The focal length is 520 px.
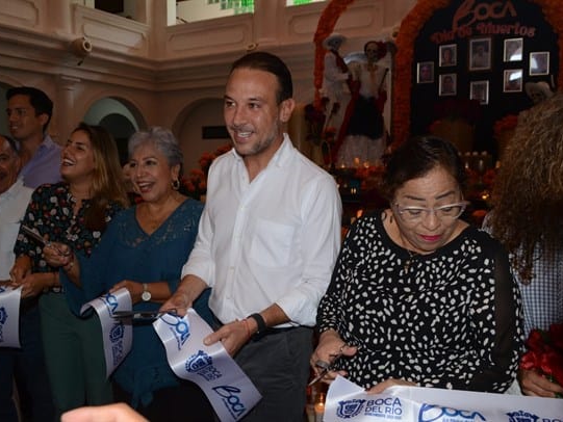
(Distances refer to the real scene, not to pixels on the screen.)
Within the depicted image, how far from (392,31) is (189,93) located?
19.5 ft

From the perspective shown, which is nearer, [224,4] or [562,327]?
[562,327]

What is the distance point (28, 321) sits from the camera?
287 centimetres

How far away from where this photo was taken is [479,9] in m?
8.32

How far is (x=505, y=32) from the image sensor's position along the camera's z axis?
26.8 ft

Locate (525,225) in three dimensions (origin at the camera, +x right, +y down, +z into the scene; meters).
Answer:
(0.80, 0.05, 1.70)

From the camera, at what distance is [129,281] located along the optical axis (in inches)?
85.9

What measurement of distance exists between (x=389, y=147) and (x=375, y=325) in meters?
6.91

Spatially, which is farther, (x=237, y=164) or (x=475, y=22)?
(x=475, y=22)

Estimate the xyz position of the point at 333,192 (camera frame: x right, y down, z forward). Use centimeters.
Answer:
(19, -7, 188)

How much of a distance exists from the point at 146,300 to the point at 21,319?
111 cm

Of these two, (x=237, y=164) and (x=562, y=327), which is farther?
(x=237, y=164)

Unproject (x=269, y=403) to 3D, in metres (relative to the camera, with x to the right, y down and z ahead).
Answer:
(-0.04, 0.70, 1.89)

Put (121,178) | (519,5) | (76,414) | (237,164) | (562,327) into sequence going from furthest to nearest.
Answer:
(519,5) → (121,178) → (237,164) → (562,327) → (76,414)

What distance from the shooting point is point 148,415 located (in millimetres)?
2172

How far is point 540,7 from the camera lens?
7.87m

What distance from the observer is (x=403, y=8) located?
990 centimetres

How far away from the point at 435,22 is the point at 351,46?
1.99 meters

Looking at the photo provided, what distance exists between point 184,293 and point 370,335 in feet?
2.53

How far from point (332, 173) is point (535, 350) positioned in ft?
16.0

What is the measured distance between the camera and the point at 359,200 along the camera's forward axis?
5639 mm

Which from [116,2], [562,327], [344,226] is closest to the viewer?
[562,327]

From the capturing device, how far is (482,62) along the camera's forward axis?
8.39 m
